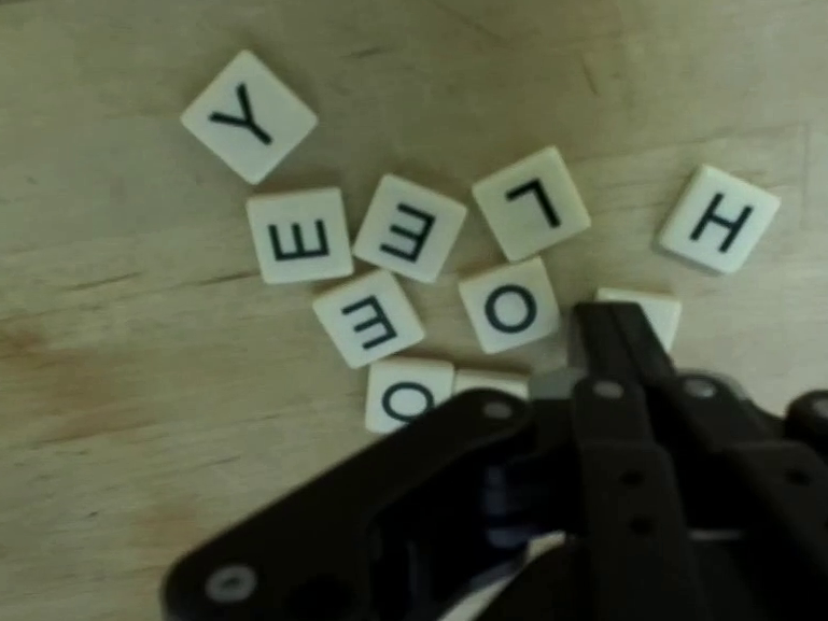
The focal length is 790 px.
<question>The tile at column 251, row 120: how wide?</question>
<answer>About 19 mm.</answer>
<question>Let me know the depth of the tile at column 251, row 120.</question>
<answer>Around 151 mm.</answer>
